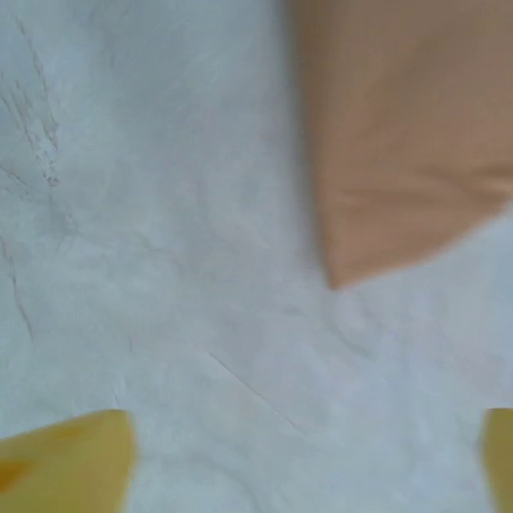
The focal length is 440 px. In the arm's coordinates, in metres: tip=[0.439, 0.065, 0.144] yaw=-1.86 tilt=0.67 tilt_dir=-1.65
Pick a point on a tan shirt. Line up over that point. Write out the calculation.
Tan shirt: at (421, 122)
Spot straight below the gripper: (125, 278)
Error right in the image ≈ 0.163 m
Error up in the image ≈ 0.062 m
Image right, in the arm's axes = (cos(yaw), sin(yaw)) = (cos(-1.86), sin(-1.86)) = (-0.285, -0.958)
Image up, in the arm's axes = (-sin(yaw), cos(yaw)) = (0.958, -0.285)
Move = error right * image right + error up * image up = 0.163 * (-0.285, -0.958) + 0.062 * (0.958, -0.285) = (0.013, -0.174) m
Target = tip + move = (0.439, 0.065) + (0.013, -0.174) = (0.452, -0.109) m
Distance to move = sqrt(0.013^2 + (-0.174)^2) = 0.174 m
Lined up already (within 0.02 m)? 0.174 >= 0.02, so no
